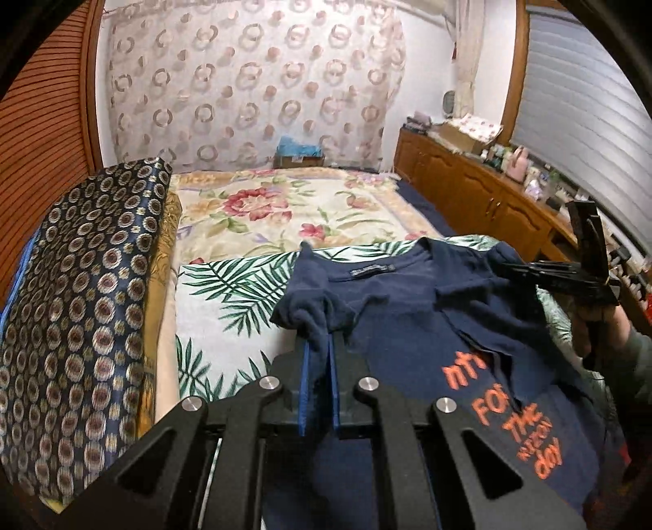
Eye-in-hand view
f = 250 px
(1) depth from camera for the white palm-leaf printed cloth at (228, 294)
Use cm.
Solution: 25.6 centimeters
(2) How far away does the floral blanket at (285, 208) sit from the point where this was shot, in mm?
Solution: 962 millimeters
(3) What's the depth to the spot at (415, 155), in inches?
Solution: 73.0 inches
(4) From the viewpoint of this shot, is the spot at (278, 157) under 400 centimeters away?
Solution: yes
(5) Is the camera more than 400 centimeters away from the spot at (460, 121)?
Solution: no
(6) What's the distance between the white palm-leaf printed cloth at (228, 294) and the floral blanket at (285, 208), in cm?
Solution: 76.1 centimeters
